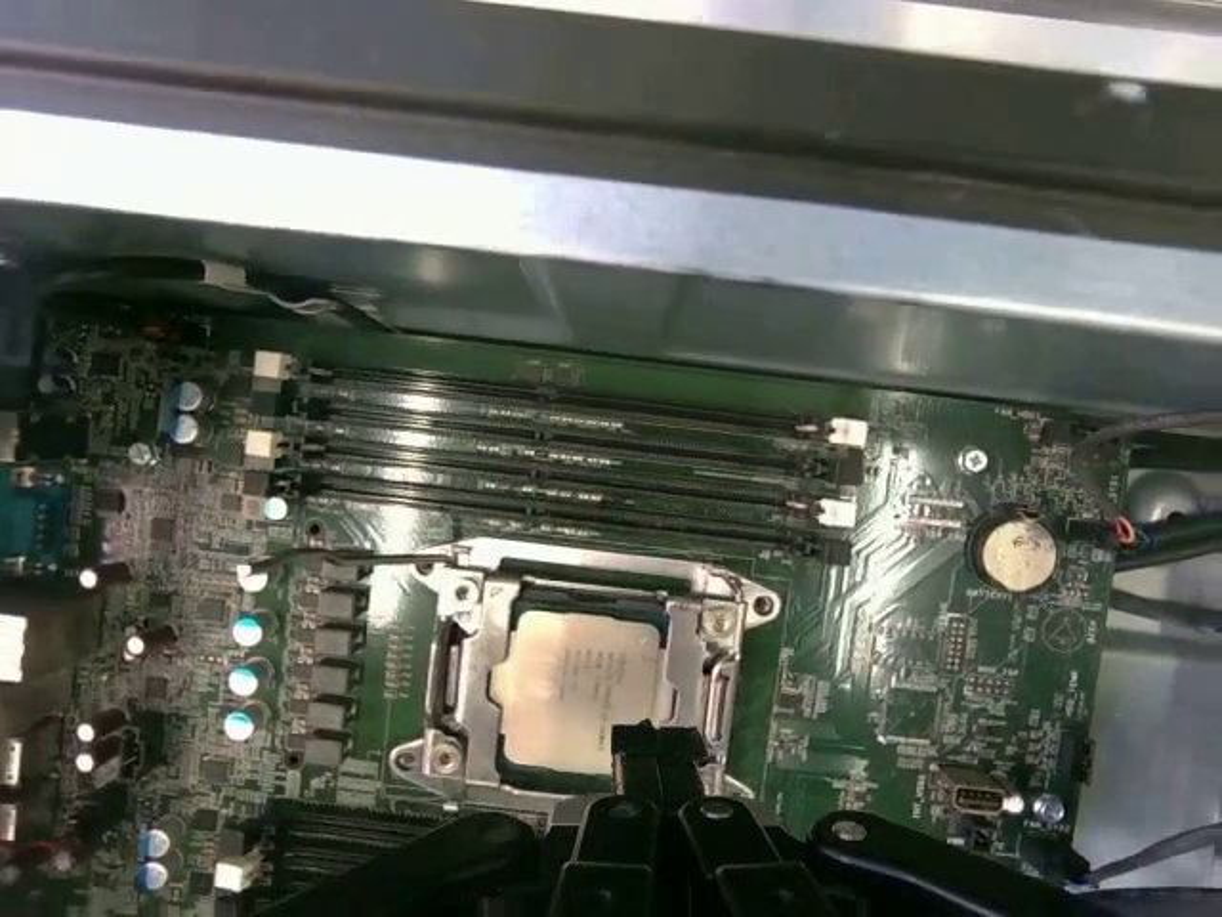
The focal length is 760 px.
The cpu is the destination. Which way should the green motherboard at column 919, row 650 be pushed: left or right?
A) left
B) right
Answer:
A
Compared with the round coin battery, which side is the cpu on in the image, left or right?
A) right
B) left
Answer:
B
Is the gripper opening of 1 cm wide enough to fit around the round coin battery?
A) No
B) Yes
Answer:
A
